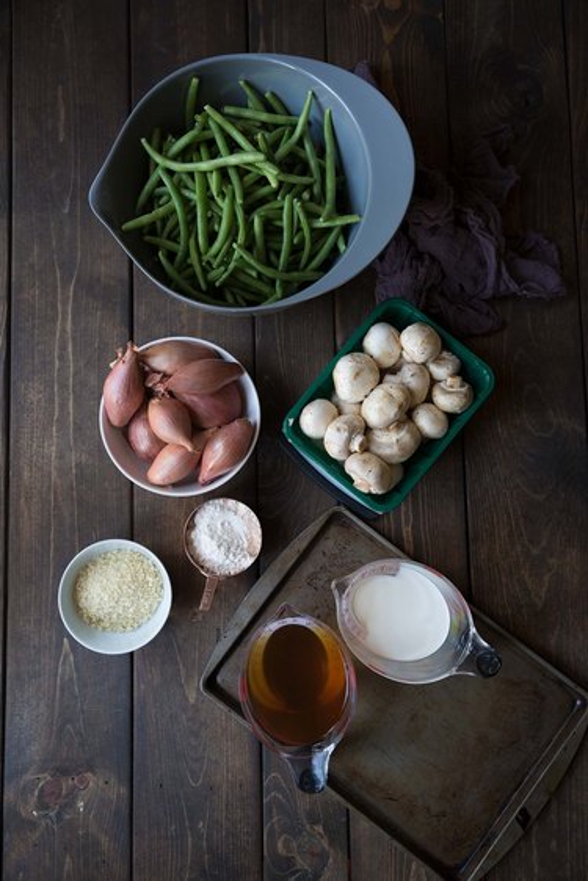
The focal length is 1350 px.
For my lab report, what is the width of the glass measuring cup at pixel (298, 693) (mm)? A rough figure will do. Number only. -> 96
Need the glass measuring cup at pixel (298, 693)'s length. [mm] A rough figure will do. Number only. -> 158
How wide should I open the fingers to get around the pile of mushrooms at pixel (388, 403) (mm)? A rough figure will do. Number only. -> 140
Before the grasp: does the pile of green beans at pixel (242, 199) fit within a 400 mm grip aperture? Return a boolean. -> true
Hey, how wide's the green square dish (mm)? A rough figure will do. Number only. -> 127
